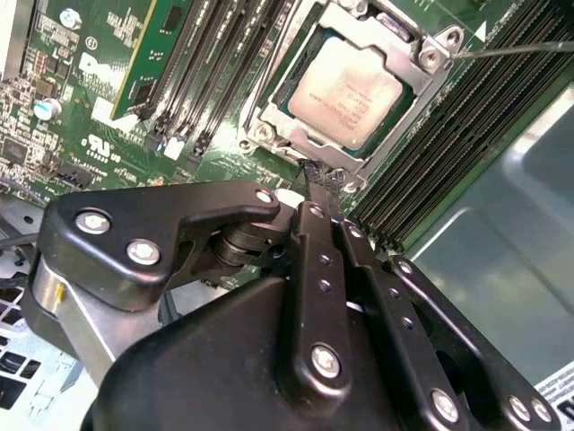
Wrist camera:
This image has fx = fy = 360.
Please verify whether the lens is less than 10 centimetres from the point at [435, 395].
Yes
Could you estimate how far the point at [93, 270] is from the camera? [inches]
Its depth is about 2.6 inches.
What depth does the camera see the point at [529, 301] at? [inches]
5.6 inches.
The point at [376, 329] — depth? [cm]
About 8.5 centimetres.
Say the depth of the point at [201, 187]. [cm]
Roughly 10.2 centimetres from the viewpoint.
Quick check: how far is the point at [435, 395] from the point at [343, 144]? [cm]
Close to 13.1 centimetres.
